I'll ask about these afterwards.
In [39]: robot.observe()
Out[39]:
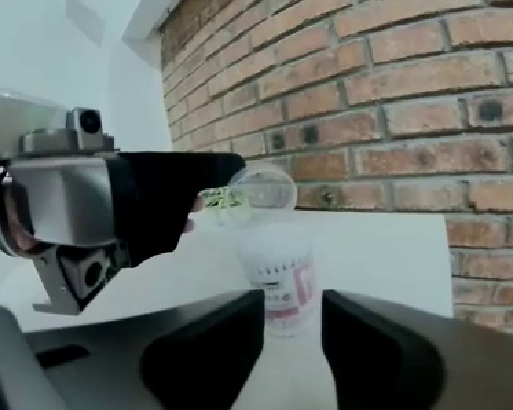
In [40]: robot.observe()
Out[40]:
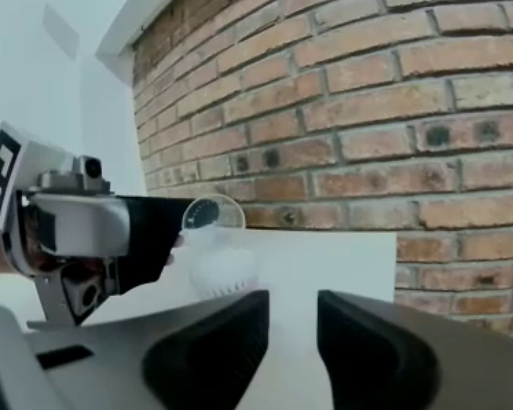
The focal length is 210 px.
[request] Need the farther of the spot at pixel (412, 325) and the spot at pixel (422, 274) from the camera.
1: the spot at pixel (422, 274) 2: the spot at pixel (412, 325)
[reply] 1
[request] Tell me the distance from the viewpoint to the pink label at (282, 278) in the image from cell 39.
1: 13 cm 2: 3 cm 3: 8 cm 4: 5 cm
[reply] 1
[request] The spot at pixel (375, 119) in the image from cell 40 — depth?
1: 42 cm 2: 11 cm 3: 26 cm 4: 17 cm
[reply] 3
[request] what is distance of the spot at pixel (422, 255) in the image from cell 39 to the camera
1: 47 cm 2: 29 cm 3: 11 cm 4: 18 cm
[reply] 4
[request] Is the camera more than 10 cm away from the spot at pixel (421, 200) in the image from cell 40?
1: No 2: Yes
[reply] 2
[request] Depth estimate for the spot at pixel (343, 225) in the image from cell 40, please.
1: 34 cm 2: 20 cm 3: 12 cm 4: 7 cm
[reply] 1
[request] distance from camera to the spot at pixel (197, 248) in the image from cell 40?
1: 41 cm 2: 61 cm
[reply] 1
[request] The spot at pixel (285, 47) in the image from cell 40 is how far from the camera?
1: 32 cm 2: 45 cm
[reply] 1
